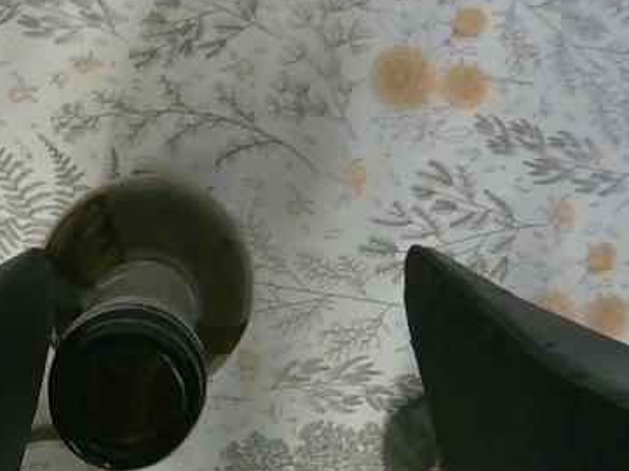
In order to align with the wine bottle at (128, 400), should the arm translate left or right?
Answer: Left
